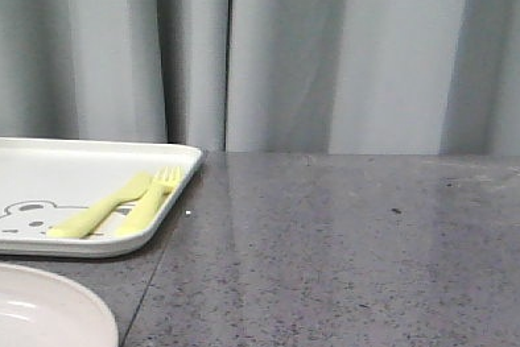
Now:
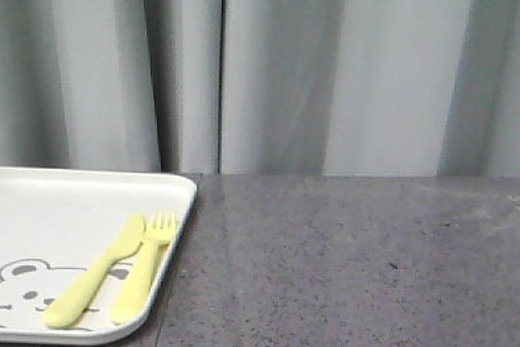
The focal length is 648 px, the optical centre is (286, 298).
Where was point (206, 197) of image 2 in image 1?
[211, 166]
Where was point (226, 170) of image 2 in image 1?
[231, 149]
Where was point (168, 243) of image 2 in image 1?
[172, 189]
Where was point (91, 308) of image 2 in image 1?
[96, 233]
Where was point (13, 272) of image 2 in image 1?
[20, 209]
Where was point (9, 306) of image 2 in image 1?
[15, 230]
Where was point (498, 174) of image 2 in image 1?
[500, 154]
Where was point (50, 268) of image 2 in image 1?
[56, 207]
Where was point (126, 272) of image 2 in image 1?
[130, 209]
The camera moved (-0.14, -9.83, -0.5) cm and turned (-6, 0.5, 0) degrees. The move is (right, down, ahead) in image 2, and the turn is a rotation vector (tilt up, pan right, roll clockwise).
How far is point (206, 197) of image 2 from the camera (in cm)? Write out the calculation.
In image 1: (211, 166)
Lens distortion: small
Corrected for the turn = (211, 166) rotated by (6, -0.5, 0) degrees = (203, 93)
Disparity in y = 93 - 197 = -104 px
Pixels from centre = 93 - 298 = -205 px
Depth = (focal length × move down - pixels from centre × move ahead) / disparity = (648 × (-9.83) - (-205) × (-0.5)) / (-104) = (-6369.84 - 102.5) / (-104) = -6472.34 / (-104) = 62.2 cm
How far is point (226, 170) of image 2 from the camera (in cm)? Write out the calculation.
In image 1: (231, 149)
Lens distortion: small
Corrected for the turn = (231, 149) rotated by (6, -0.5, 0) degrees = (224, 75)
Disparity in y = 75 - 170 = -95 px
Pixels from centre = 75 - 298 = -223 px
Depth = (focal length × move down - pixels from centre × move ahead) / disparity = (648 × (-9.83) - (-223) × (-0.5)) / (-95) = (-6369.84 - 111.5) / (-95) = -6481.34 / (-95) = 68.2 cm
